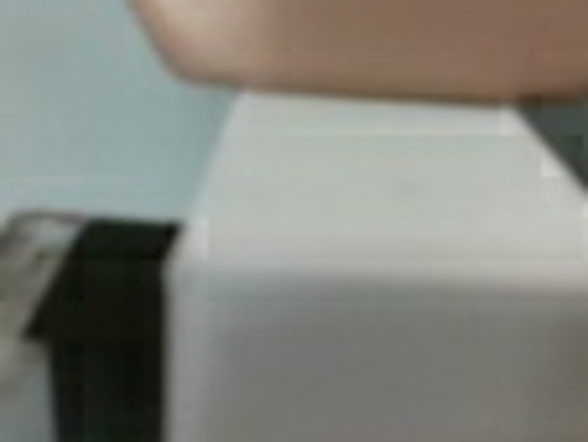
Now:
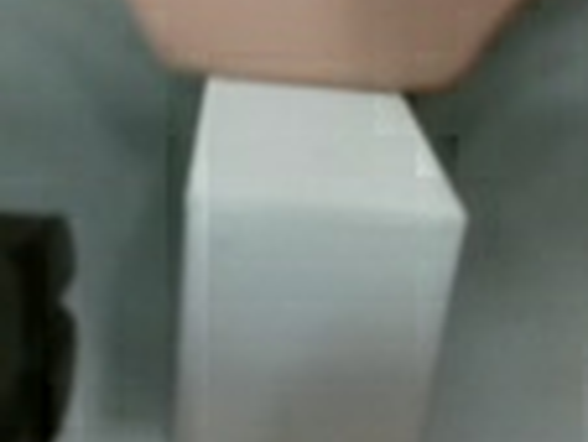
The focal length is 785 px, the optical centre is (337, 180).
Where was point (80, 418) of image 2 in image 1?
out of view
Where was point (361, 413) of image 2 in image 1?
out of view
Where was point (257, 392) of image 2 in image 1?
out of view
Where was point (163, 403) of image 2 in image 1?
out of view
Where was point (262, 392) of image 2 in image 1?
out of view
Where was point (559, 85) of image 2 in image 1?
out of view
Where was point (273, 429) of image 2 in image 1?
out of view
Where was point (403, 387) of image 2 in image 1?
out of view
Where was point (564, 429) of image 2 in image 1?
out of view
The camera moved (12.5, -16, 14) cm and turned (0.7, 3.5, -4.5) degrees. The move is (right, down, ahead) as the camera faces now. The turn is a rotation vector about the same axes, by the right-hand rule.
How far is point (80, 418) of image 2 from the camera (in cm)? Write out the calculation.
In image 1: out of view, so can't triangulate
Depth: about 11.3 cm
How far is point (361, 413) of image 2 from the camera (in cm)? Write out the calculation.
In image 1: out of view, so can't triangulate
Depth: about 6.3 cm
